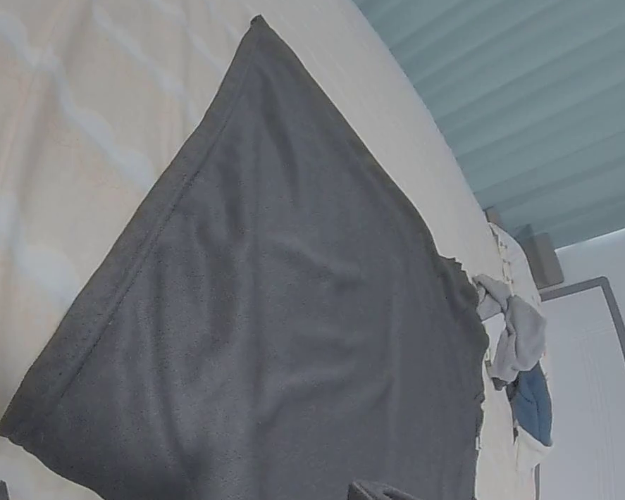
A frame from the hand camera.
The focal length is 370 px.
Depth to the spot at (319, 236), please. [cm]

28.2cm.

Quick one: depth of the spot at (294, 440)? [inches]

7.3in.

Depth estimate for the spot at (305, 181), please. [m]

0.295m.

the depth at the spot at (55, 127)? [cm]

13.4cm.

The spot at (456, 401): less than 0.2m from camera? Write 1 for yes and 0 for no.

0

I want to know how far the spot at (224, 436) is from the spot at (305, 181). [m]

0.203m.

